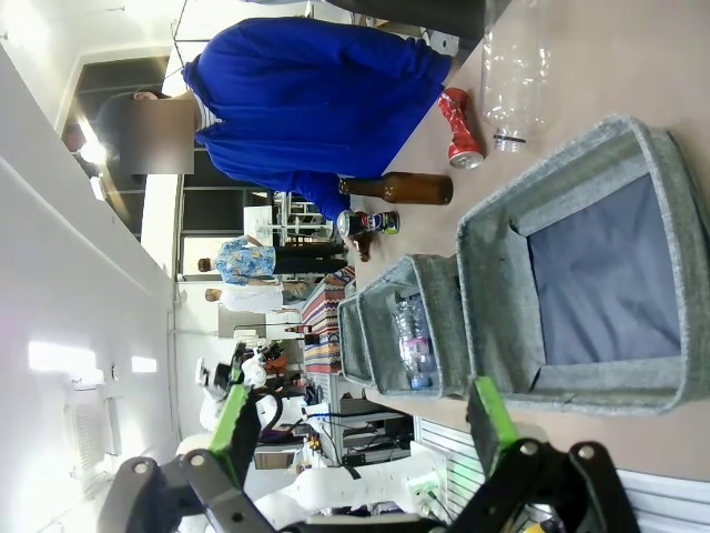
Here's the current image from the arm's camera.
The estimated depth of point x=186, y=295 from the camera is 5.9 m.
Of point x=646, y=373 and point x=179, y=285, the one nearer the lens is point x=646, y=373.
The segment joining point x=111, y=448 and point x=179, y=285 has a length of 3.4 m.
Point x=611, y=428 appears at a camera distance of 0.3 m.
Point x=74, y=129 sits 4.1 m from the camera.
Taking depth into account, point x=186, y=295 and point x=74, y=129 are 3.1 m apart.
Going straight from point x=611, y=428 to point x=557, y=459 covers 0.3 m.
